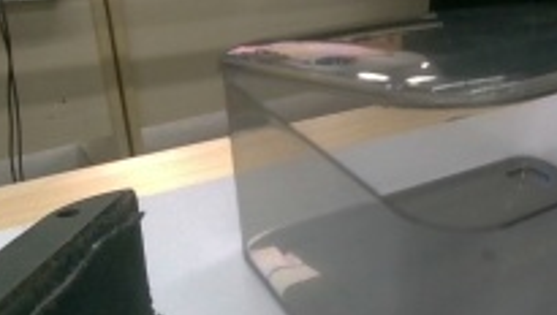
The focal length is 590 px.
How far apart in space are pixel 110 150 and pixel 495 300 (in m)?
1.469

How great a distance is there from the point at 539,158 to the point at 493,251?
0.882 feet

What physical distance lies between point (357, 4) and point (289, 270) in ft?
5.001

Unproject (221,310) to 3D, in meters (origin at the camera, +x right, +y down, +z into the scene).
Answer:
(-0.025, 0.070, 0.274)

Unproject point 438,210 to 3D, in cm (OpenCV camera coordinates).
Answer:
(9.5, 3.1, 34.1)

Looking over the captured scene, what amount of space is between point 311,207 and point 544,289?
0.275ft

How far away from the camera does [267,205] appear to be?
0.829 ft

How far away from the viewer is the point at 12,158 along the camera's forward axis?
55.67 inches

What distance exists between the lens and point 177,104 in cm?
158.2

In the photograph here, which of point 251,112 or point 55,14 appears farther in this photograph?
point 55,14

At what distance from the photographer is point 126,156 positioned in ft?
5.089

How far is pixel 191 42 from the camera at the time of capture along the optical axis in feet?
5.006

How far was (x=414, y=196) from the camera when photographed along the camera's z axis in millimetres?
358

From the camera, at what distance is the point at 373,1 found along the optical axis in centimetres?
169.9

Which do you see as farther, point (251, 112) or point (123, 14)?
point (123, 14)

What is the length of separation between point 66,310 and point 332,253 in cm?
14.2

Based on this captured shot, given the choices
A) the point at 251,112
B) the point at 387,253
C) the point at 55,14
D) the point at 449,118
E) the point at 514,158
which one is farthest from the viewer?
the point at 55,14

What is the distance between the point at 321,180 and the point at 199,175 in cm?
24.7

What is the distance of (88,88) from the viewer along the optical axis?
143.9 centimetres

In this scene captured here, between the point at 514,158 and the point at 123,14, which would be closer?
the point at 514,158

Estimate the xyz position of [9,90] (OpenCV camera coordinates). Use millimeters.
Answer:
(-566, -141, 1354)

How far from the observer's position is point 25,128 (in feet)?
4.607

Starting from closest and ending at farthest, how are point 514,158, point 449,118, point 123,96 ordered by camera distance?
1. point 449,118
2. point 514,158
3. point 123,96
